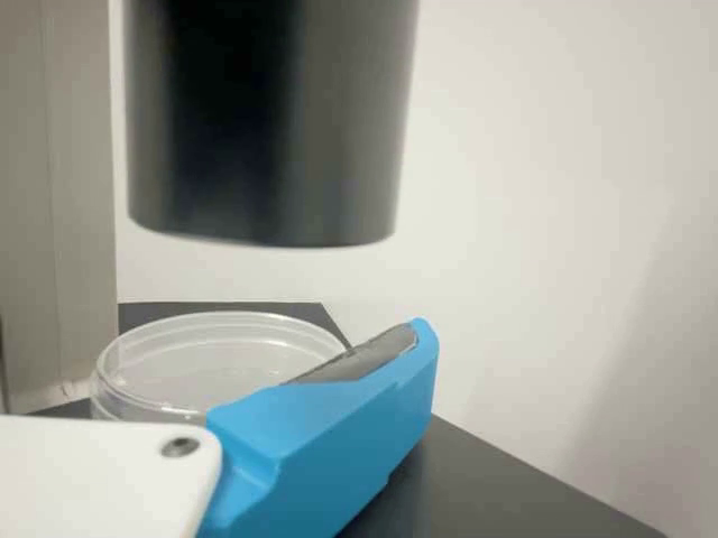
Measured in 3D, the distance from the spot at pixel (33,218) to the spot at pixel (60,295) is 3 centimeters.
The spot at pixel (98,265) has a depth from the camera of 18 centimeters.
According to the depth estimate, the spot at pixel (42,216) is 16 centimeters from the camera.
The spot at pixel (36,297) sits 17 centimeters from the camera.
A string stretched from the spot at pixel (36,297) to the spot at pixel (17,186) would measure 4 centimeters.
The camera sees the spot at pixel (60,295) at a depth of 17 centimeters.
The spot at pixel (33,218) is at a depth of 16 centimeters.
